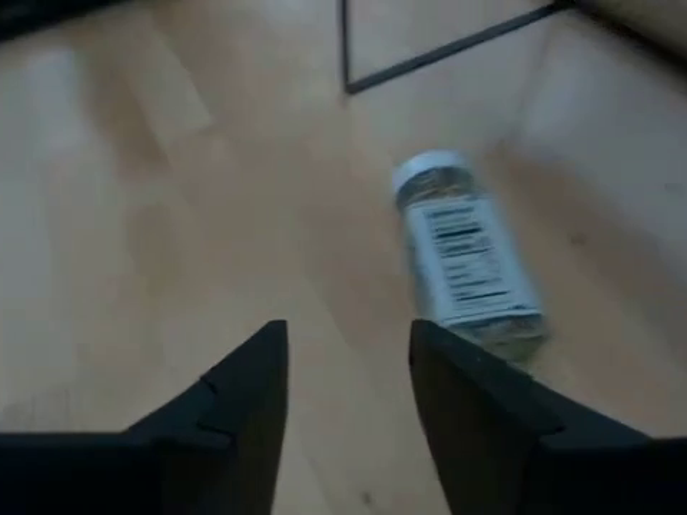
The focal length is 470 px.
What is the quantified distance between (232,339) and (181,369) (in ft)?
0.096

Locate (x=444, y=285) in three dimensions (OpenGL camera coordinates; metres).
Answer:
(0.041, -0.012, -0.195)

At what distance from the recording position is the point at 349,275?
255 millimetres

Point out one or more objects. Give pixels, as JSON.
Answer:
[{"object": "clear spice jar", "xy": [465, 272]}]

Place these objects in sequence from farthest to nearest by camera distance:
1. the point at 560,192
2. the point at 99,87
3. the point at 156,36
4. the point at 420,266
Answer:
the point at 156,36, the point at 99,87, the point at 560,192, the point at 420,266

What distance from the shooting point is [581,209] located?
0.275m

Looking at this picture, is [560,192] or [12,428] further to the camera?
[560,192]

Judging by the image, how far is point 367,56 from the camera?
36.8cm

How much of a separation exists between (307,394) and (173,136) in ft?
0.700

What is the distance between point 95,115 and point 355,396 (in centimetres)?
29.3

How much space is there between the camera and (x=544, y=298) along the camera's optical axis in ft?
0.799

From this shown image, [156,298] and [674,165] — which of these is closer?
[156,298]

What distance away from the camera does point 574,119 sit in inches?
12.48

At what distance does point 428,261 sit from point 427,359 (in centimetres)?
11.4

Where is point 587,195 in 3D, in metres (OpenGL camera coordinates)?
(0.140, 0.036, -0.280)

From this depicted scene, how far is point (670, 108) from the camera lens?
319 millimetres

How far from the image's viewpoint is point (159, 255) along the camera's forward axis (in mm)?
267

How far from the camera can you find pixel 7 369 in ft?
0.750
